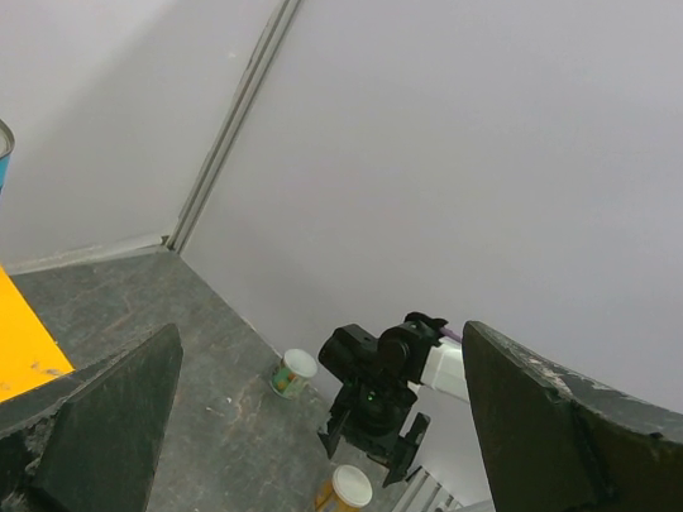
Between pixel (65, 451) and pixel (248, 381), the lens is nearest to pixel (65, 451).
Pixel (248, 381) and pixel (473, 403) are 81.4 cm apart.
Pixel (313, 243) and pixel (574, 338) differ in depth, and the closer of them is pixel (574, 338).
